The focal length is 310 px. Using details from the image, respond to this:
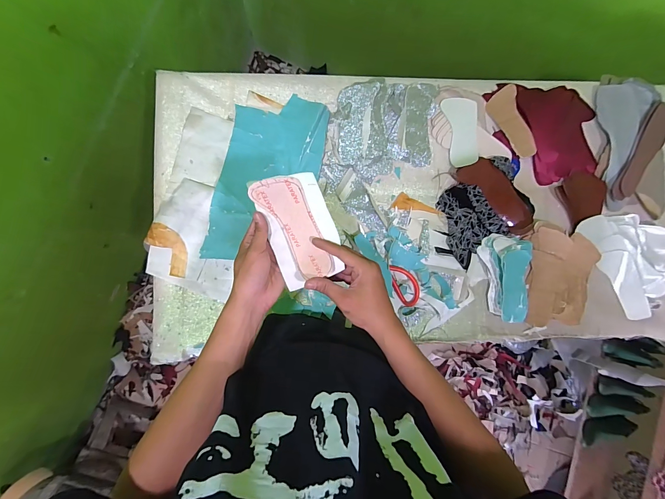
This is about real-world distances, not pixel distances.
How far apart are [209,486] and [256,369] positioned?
6.59 inches

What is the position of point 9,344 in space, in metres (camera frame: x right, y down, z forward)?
(-0.789, 0.231, 0.758)

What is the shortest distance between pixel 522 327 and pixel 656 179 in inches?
18.08

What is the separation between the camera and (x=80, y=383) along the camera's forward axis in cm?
111.5

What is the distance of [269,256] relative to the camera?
432 millimetres

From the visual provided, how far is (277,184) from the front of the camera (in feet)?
1.439

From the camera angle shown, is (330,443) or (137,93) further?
(137,93)

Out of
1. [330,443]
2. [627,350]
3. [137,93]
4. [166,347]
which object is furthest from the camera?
[627,350]

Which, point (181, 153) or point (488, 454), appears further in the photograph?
point (181, 153)

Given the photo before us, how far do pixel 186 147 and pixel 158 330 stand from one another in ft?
1.259

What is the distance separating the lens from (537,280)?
70.2 cm

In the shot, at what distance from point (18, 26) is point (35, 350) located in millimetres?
786

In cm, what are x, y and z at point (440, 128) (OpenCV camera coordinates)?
(24.7, -27.4, 70.5)

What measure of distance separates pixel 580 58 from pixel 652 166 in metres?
0.634

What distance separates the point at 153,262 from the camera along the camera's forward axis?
63.7 centimetres

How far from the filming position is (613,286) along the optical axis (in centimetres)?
71.5

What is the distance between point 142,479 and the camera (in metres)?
0.320

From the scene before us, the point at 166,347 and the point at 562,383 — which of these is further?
the point at 562,383

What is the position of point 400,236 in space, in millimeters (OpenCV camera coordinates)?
(151, -28, 686)

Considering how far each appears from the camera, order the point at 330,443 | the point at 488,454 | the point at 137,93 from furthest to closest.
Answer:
the point at 137,93
the point at 488,454
the point at 330,443

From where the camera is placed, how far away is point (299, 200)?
1.481ft

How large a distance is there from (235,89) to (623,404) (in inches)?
67.74

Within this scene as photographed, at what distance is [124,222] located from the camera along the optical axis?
1009 millimetres
